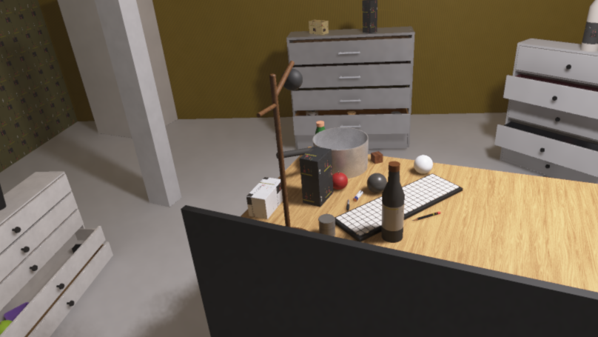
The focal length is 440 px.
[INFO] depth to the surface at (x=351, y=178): 1.54 m
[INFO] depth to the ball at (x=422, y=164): 1.49 m
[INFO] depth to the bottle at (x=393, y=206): 1.15 m
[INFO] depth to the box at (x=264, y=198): 1.32 m
